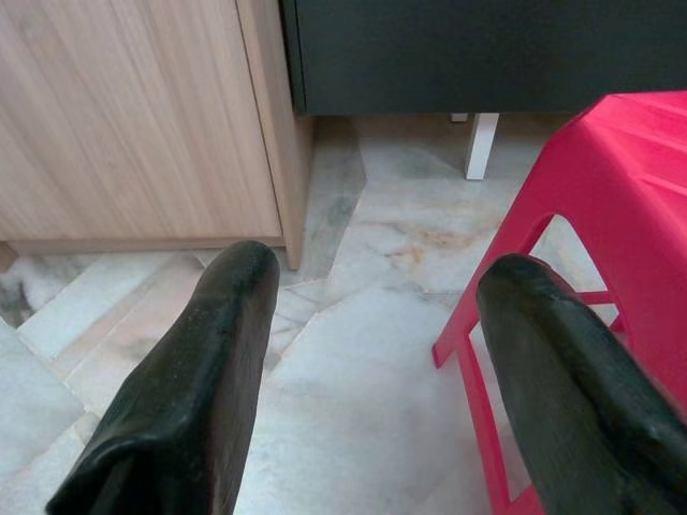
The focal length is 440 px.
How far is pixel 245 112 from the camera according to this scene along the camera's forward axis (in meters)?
0.549

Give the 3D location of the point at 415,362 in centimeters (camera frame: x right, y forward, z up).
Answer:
(10.8, 66.7, -15.3)

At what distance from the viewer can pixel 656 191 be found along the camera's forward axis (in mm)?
255

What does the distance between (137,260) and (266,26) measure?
1.618 feet

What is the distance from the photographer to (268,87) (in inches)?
21.33

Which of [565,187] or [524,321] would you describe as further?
[565,187]

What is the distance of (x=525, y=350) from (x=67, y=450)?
0.701 m

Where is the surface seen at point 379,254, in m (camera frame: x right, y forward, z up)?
(0.063, 0.809, 0.013)

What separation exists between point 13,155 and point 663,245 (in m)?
0.754

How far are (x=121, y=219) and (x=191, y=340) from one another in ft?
2.377

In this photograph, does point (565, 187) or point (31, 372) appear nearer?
point (565, 187)

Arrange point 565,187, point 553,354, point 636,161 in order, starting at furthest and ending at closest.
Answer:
1. point 565,187
2. point 636,161
3. point 553,354

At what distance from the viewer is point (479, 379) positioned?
50.4 centimetres

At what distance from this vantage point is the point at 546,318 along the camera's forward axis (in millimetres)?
74

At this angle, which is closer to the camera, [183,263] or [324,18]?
[324,18]

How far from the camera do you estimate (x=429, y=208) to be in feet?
2.914

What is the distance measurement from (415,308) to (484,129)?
0.395 meters

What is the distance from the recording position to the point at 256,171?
0.619 meters

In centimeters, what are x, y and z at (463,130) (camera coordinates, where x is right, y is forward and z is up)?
(29.1, 106.9, 32.5)

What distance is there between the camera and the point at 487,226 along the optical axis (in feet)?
2.808

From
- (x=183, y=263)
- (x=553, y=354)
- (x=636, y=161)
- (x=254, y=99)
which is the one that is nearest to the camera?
(x=553, y=354)

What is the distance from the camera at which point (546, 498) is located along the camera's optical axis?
75mm

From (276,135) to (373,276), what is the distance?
0.307 metres
